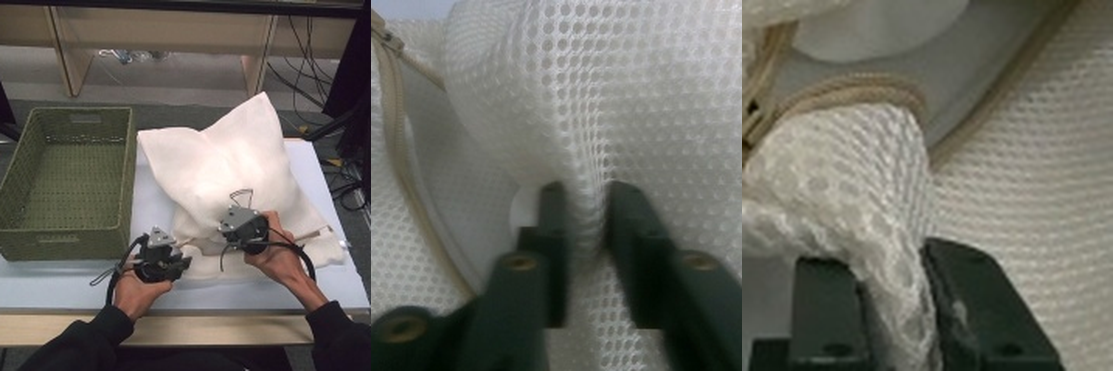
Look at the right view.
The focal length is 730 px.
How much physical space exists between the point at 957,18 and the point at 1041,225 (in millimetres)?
69

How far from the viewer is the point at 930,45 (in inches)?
7.89

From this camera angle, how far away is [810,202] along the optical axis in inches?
3.58

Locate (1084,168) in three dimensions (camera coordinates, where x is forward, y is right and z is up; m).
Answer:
(0.182, 0.037, 0.004)

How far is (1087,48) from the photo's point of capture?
209mm

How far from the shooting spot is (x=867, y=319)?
8.7 centimetres

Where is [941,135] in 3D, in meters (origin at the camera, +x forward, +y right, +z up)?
(0.189, 0.003, 0.012)

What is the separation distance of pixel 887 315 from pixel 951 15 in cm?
13.0

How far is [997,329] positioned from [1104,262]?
0.306ft

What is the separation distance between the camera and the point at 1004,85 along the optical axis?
0.195m

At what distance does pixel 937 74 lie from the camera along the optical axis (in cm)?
19.8

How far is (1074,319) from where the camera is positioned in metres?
0.153

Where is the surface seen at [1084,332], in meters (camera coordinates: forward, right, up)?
(0.151, 0.031, -0.030)

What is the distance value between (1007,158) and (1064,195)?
16 mm

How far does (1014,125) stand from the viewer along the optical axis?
0.607ft

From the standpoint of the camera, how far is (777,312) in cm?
14.2

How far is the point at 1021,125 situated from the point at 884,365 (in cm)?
11.0
